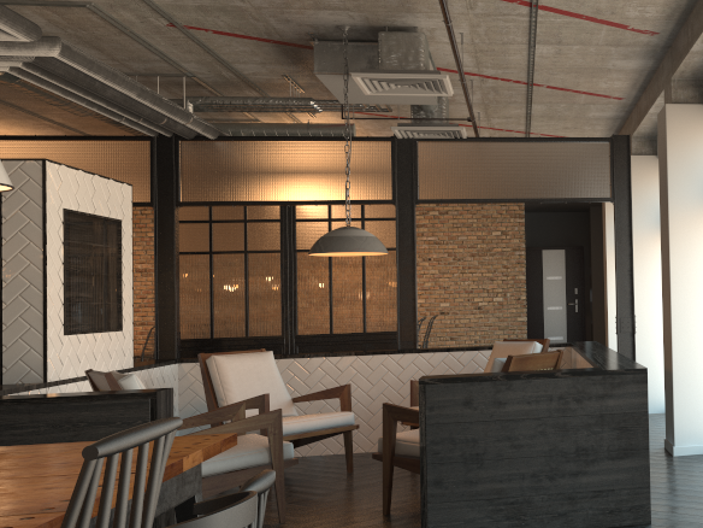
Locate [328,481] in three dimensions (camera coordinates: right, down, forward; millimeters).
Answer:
(-135, 1503, 7522)

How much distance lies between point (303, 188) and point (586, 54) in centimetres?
308

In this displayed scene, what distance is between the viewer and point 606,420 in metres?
5.19

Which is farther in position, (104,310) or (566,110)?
(566,110)

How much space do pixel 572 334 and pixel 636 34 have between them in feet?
32.8

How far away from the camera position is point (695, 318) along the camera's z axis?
724 cm

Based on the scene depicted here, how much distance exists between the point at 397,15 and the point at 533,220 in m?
10.1

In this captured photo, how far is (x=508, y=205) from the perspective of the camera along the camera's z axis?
14.2 meters

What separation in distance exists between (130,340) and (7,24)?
2.58 m

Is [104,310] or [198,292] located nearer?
[104,310]

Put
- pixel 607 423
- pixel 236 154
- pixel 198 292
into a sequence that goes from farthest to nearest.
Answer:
pixel 198 292, pixel 236 154, pixel 607 423

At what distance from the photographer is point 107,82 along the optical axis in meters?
7.56

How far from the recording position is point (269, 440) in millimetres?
6232

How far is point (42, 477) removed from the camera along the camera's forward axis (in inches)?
122

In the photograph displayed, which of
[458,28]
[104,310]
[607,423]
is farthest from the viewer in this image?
[104,310]

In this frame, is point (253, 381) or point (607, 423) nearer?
point (607, 423)

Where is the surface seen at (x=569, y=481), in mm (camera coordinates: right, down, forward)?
(1071, 1136, 5209)

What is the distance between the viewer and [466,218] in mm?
14300

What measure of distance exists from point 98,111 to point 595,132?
5027 millimetres

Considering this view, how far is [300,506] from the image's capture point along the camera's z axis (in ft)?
21.9

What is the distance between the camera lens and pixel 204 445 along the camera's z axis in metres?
3.52

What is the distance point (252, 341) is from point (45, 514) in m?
8.31

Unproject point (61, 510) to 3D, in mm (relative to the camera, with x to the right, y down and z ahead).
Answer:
(-570, 526, 2538)
